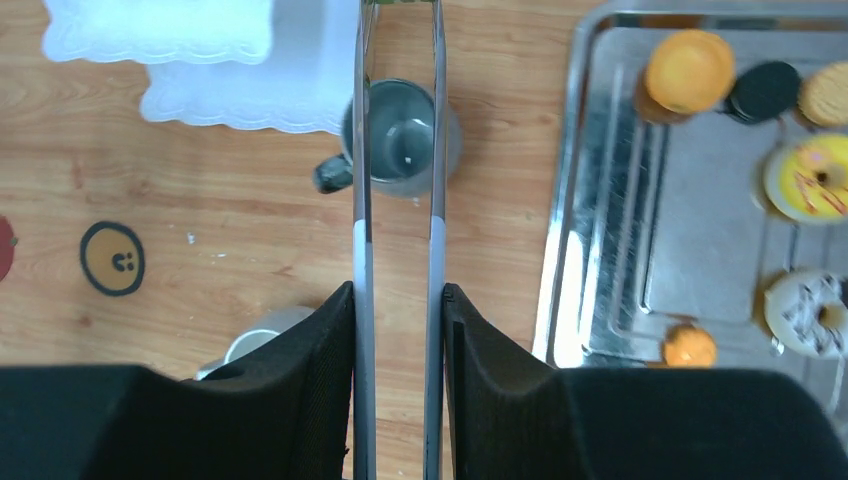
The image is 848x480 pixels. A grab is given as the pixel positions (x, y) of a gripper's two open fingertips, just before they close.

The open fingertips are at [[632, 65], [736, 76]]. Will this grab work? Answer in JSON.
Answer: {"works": true}

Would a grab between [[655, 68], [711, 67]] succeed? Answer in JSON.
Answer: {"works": false, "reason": "too_narrow"}

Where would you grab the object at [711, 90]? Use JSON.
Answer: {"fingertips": [[644, 43], [718, 114]]}

